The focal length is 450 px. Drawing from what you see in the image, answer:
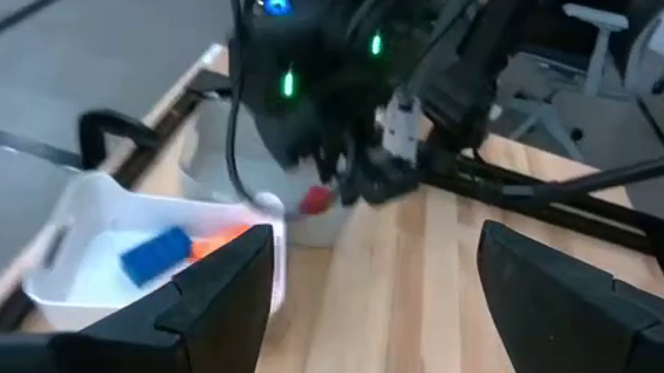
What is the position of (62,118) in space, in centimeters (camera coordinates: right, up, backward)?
(-102.2, 25.8, -166.6)

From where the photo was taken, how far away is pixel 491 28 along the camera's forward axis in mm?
482

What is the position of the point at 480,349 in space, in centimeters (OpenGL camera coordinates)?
(15.9, -17.4, -48.0)

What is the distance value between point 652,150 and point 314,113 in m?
2.66

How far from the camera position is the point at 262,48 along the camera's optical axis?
0.30 m

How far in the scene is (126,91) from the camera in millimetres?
1862

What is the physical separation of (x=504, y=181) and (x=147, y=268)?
1.633ft

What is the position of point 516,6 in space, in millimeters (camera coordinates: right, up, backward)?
(195, 191, -459)

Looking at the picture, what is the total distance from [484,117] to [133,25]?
220.0cm

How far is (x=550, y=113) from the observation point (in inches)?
86.97

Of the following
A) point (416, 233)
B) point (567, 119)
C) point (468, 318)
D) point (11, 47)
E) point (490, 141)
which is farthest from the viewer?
point (567, 119)

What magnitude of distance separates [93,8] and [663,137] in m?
3.19

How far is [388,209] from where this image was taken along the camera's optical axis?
0.59 meters

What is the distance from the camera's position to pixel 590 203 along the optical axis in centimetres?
67.2

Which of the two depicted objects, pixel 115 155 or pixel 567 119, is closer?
pixel 115 155

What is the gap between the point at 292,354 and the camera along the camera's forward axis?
42.6 cm

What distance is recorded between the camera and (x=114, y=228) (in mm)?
461

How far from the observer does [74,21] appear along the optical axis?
7.023 feet

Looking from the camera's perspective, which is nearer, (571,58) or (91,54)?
(571,58)

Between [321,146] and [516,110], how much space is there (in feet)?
6.85

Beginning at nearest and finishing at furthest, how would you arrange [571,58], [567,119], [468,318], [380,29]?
[380,29]
[468,318]
[571,58]
[567,119]

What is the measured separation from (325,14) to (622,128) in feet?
8.89

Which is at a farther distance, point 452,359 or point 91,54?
point 91,54
